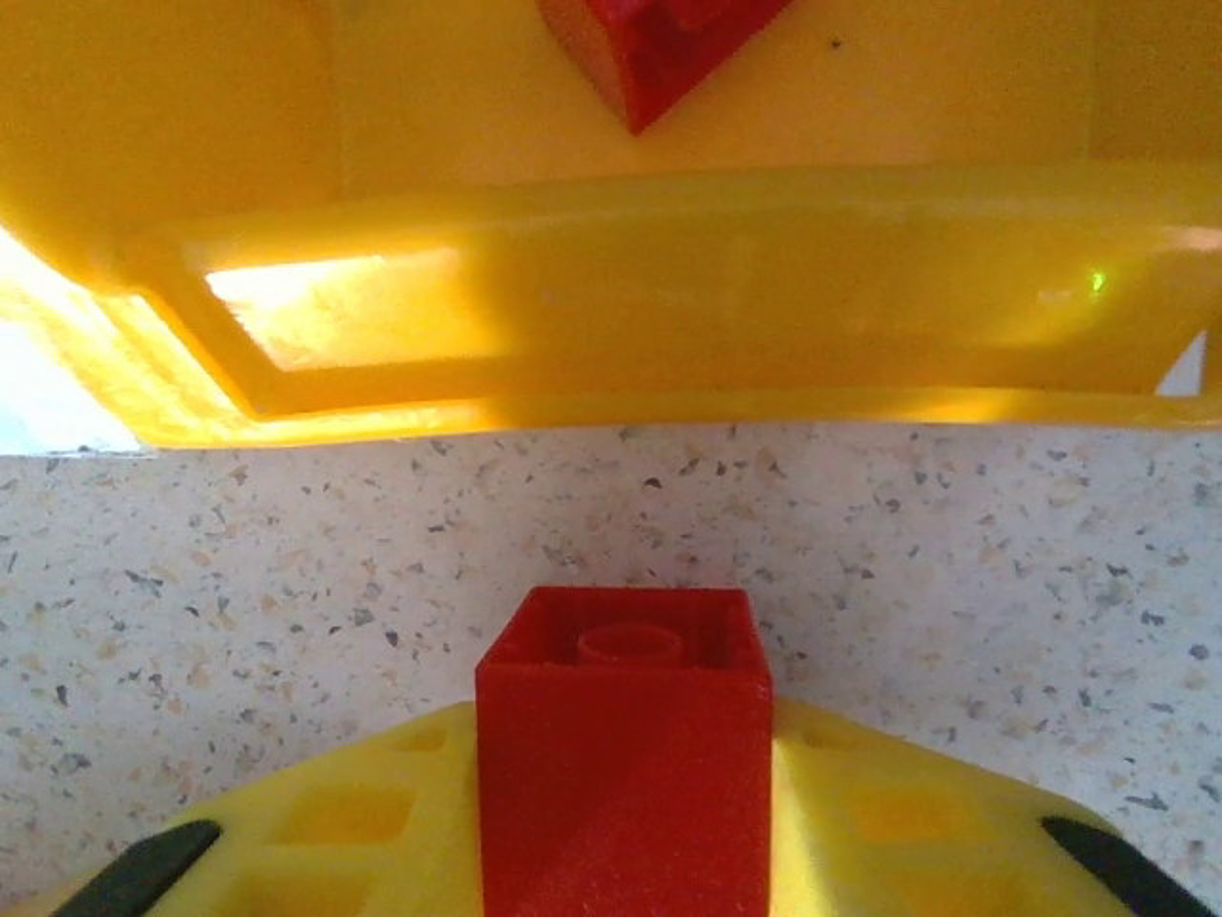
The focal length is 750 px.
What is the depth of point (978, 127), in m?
0.09
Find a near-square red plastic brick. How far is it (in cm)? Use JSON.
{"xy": [625, 698], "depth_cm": 7.5}
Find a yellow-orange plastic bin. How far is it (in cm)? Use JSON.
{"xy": [298, 220], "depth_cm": 6.3}
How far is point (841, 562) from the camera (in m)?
0.11
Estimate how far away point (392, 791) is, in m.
0.07
